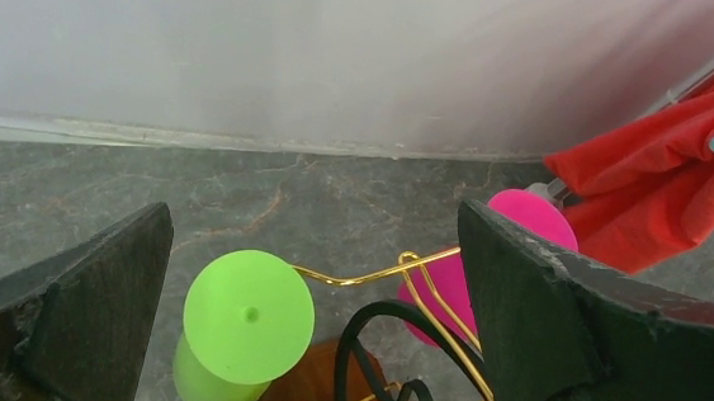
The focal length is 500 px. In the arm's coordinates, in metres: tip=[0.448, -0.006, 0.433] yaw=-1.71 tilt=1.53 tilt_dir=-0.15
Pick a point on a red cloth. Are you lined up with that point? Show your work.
Red cloth: at (646, 177)
Going straight down, the gripper lands at: (240, 347)
Gap right in the image ≈ 0.368 m
Gap up in the image ≈ 0.178 m
Image right, in the arm's axes = (cos(yaw), sin(yaw)) = (cos(-1.71), sin(-1.71)) = (-0.139, -0.990)
Image up, in the arm's axes = (-sin(yaw), cos(yaw)) = (0.990, -0.139)
Move = gap right × image right + gap up × image up = 0.368 × (-0.139, -0.990) + 0.178 × (0.990, -0.139) = (0.125, -0.389) m
Target = tip + move = (0.448, -0.006) + (0.125, -0.389) = (0.573, -0.395) m
Length of the move = √(0.125² + (-0.389)²) = 0.409 m
Lined up (within 0.02 m)? 0.409 ≥ 0.02, so no
